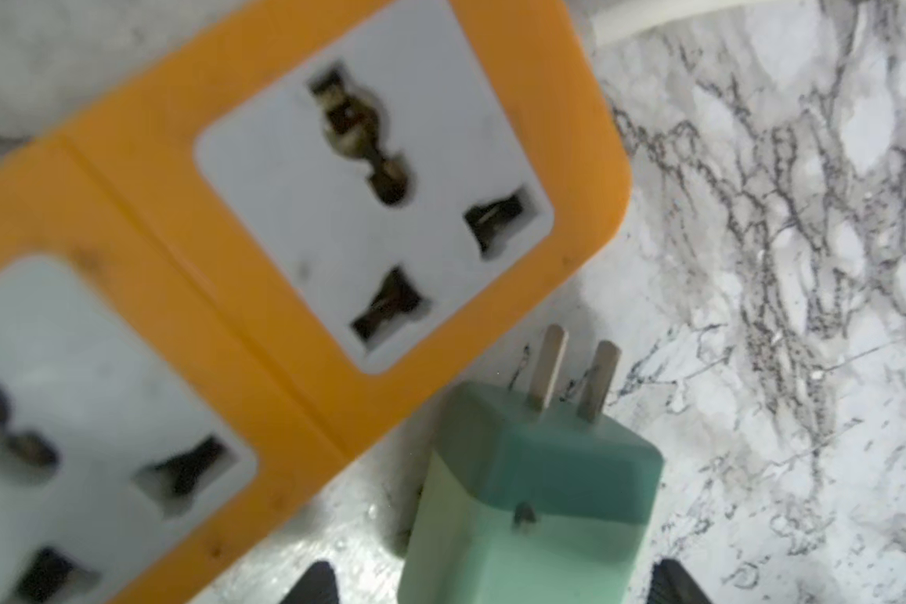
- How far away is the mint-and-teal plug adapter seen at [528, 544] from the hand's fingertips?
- About 12mm.
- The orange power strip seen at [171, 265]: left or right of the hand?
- Left!
